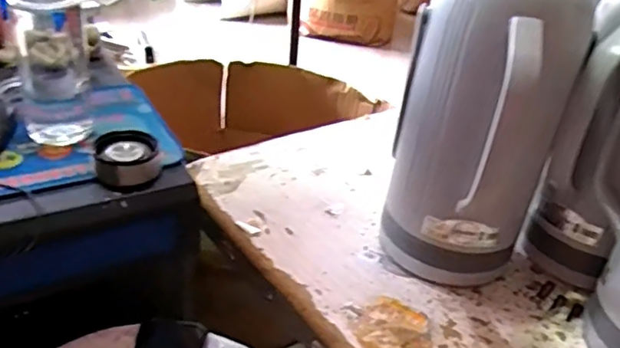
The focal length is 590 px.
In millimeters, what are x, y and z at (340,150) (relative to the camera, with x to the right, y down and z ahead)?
(45, -35, 879)

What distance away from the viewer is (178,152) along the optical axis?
0.673 meters

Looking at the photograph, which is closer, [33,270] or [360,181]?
[33,270]

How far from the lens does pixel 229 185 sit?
77.9 cm

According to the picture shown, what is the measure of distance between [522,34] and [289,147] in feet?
1.458

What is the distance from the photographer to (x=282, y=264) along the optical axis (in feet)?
2.148

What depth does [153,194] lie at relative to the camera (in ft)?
2.082

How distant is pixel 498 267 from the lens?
681mm

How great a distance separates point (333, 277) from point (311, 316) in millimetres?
67

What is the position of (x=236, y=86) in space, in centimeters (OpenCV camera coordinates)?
(-19.1, -22.9, 153.0)

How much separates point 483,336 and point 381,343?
0.358 ft

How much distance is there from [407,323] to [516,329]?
11.7cm

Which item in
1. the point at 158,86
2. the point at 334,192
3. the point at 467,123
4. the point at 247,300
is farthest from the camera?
the point at 158,86

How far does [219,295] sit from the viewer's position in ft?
3.509

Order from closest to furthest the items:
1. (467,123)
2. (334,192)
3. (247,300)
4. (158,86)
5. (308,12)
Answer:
(467,123)
(334,192)
(247,300)
(158,86)
(308,12)

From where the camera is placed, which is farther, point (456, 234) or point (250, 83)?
point (250, 83)

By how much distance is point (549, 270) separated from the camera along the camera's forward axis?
701mm

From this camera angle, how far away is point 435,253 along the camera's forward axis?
69.5 cm

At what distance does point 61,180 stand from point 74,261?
88mm

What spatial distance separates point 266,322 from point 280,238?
0.485m

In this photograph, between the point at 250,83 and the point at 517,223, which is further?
the point at 250,83

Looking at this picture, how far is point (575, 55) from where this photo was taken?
538 mm

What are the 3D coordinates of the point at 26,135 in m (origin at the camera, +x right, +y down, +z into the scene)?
(-0.326, -0.045, 0.675)
